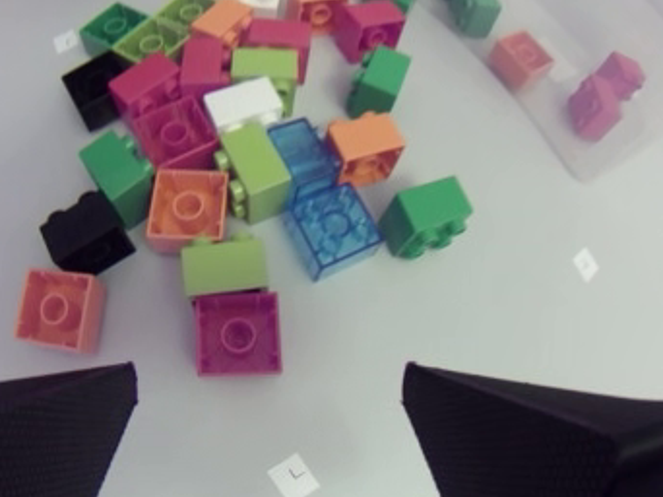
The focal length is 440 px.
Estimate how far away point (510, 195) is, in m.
0.218
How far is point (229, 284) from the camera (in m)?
0.161
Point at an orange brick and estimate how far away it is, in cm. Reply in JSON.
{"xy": [367, 144], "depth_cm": 18.4}
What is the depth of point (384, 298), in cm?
19.5
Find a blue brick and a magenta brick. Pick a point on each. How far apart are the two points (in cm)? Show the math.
Blue brick: at (328, 224), depth ≈ 18.6 cm
Magenta brick: at (235, 315), depth ≈ 17.5 cm
Difference across the image ≈ 5.4 cm
Depth difference = 18.6 - 17.5 = 1.1 cm
Total distance = sqrt(difference across the image^2 + depth difference^2) = sqrt(5.4^2 + 1.1^2) = 5.5 cm
